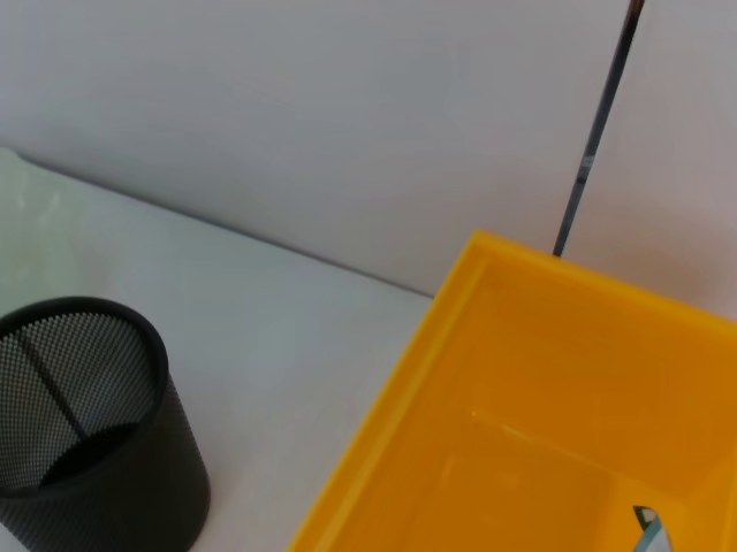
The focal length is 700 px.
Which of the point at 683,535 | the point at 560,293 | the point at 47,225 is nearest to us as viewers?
the point at 560,293

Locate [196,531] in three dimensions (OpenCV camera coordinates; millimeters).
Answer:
(-80, 113, 313)

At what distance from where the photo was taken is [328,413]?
363mm

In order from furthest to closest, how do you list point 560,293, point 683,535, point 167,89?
1. point 167,89
2. point 683,535
3. point 560,293

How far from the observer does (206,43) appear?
345mm

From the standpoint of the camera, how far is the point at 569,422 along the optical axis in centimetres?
33.4

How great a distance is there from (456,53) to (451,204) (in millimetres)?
86

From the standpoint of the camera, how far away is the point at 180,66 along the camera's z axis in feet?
1.196

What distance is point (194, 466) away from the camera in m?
0.293

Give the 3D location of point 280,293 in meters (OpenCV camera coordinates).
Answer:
(-0.057, 0.010, 0.416)

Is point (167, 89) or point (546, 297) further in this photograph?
point (167, 89)

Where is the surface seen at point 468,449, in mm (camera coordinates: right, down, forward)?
(46, 86, 349)

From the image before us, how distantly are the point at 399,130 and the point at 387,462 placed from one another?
168 mm

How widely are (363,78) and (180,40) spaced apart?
10.0 centimetres

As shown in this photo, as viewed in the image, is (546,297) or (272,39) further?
(272,39)

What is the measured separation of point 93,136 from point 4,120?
8.1cm

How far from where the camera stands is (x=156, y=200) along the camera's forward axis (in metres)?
0.470

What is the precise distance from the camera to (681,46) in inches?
10.00

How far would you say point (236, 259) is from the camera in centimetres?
43.4

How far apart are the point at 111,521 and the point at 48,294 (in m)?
0.194

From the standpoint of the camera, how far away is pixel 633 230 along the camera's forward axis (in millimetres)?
322

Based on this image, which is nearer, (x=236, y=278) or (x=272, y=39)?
(x=272, y=39)

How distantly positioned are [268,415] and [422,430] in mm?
114
